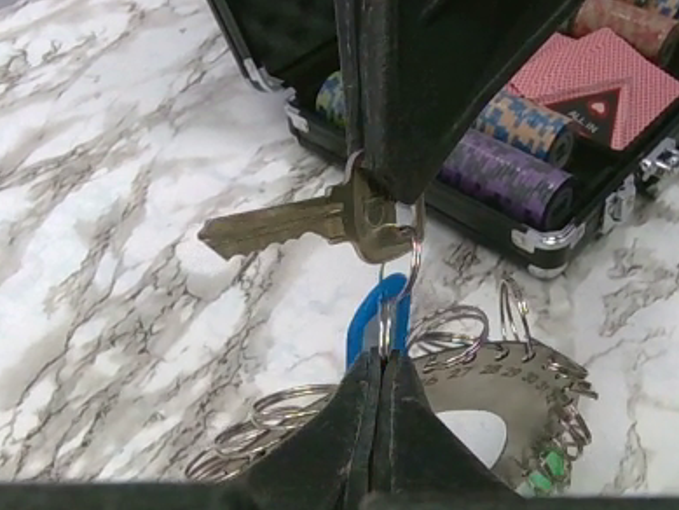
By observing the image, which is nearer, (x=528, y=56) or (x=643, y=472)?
(x=528, y=56)

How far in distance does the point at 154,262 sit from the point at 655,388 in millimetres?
281

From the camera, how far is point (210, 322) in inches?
14.66

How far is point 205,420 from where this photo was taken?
1.082 feet

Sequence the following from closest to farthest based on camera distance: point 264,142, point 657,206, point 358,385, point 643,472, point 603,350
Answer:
point 358,385 → point 643,472 → point 603,350 → point 657,206 → point 264,142

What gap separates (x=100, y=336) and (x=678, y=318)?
304mm

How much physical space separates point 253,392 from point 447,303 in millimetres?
111

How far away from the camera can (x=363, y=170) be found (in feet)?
0.480

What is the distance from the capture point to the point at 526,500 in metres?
0.032

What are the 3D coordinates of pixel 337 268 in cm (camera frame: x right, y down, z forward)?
(0.0, 0.8, 38.9)

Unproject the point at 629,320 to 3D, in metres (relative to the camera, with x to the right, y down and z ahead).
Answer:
(0.151, 0.034, 0.342)

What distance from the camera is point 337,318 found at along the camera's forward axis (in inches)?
14.32

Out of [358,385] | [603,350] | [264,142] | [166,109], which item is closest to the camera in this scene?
[358,385]

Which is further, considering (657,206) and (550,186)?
(657,206)

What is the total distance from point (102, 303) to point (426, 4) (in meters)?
0.303

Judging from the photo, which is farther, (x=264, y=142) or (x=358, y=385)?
(x=264, y=142)

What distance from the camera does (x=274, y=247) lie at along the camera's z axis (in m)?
0.406

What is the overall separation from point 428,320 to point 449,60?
227 millimetres

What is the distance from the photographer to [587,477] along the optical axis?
286 millimetres

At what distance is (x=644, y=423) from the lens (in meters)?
0.301

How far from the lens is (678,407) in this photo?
0.998 ft

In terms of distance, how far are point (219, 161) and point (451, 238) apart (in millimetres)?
169

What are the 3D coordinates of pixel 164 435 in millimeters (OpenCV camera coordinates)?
(-81, 85, 326)
